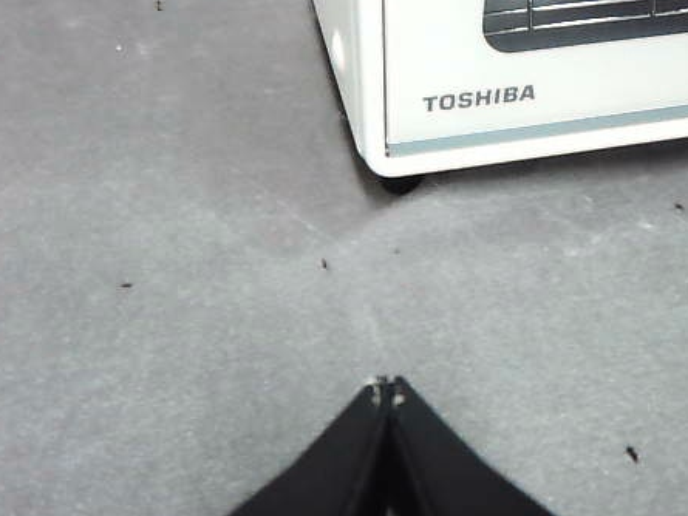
| the surface at (x=121, y=132) or the surface at (x=73, y=464) in front | The surface at (x=73, y=464) |
| sensor-to-surface at (x=548, y=331) distance | 234 mm |
| the surface at (x=402, y=44) depth (from camera) | 226 mm |
| dist the surface at (x=569, y=482) to the surface at (x=169, y=291) | 150 mm |
| nearer item, the surface at (x=569, y=482) vs the surface at (x=169, y=291) | The surface at (x=569, y=482) |
